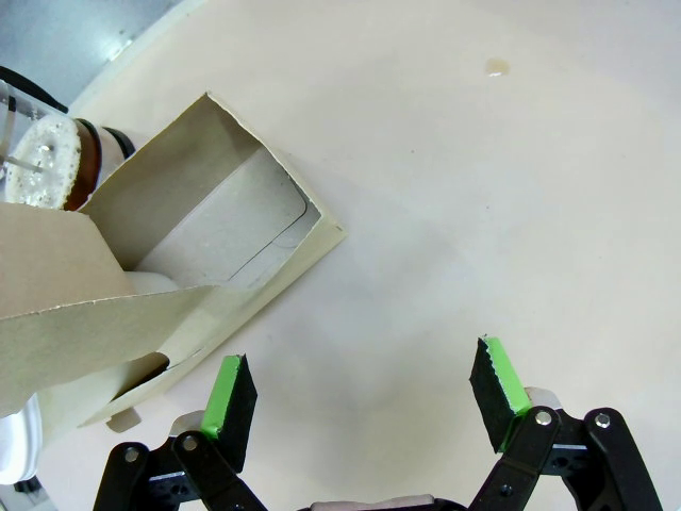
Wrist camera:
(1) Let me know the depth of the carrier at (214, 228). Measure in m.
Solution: Approx. 0.256 meters.
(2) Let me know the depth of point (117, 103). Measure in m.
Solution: Approx. 0.276 meters.
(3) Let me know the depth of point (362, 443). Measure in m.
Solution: Approx. 0.234 meters.
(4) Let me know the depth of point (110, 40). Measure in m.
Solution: Approx. 1.302 meters.
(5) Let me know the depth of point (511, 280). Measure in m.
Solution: Approx. 0.226 meters.
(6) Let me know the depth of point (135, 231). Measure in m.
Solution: Approx. 0.225 meters.
